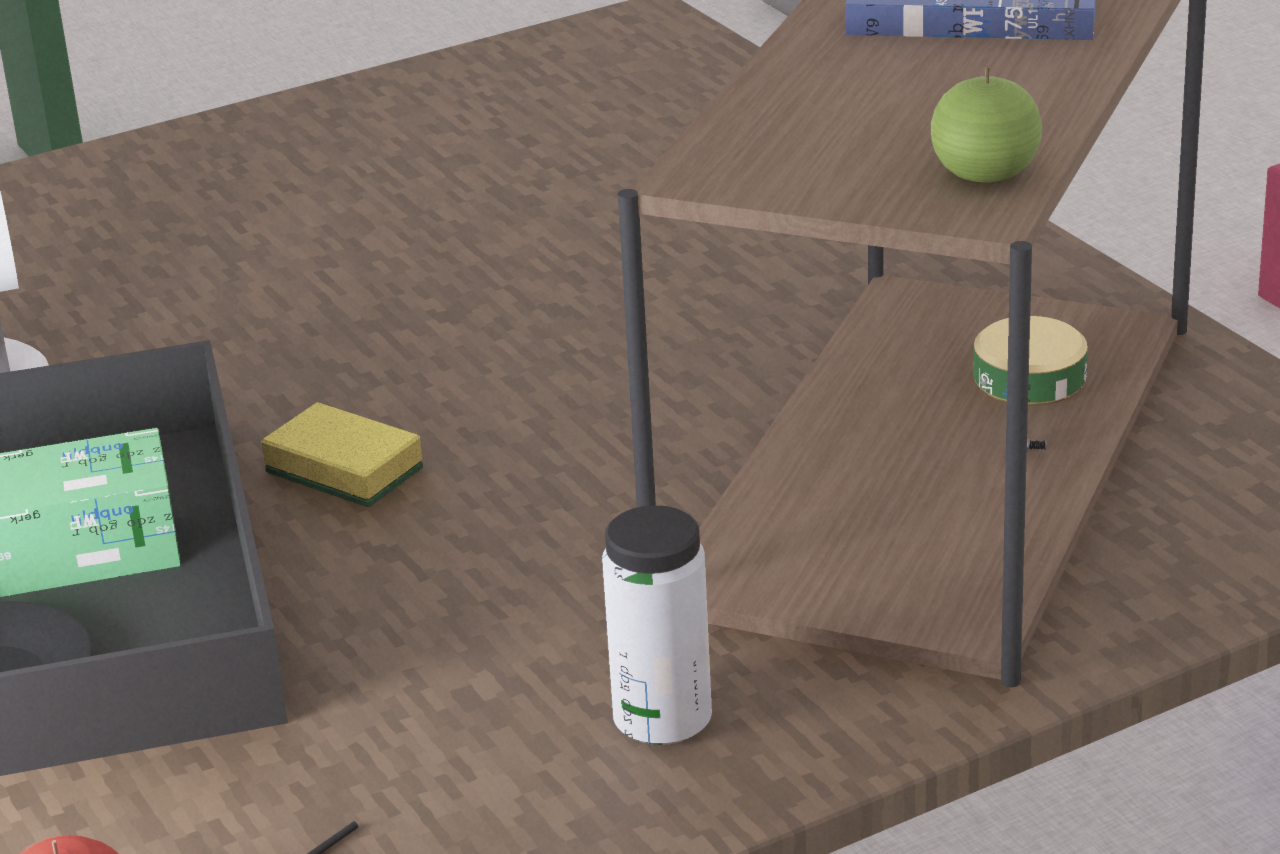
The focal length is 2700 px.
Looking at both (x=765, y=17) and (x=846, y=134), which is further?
(x=765, y=17)

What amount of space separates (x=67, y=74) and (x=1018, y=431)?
3021 mm

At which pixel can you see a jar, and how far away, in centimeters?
[657,624], 166.5 centimeters

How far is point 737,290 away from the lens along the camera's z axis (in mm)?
2243

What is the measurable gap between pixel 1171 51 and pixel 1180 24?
124 millimetres

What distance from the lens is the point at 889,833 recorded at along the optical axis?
2945mm

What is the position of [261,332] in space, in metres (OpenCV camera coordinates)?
(-0.311, -0.078, 2.222)

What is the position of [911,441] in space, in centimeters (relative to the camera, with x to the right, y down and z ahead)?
(20.1, 1.1, 199.7)

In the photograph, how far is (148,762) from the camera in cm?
173.1

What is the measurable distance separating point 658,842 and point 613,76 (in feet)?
3.82

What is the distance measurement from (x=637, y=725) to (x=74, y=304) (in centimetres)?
80.0

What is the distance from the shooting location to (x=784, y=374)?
2.12 m

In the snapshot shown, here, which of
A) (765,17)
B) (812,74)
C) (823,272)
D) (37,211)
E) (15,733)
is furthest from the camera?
(765,17)

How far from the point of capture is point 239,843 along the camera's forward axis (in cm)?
165.6

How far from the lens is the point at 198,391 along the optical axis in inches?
81.52

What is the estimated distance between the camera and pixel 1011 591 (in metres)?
1.72

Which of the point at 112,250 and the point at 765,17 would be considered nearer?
the point at 112,250

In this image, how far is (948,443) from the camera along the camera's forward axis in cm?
199.2
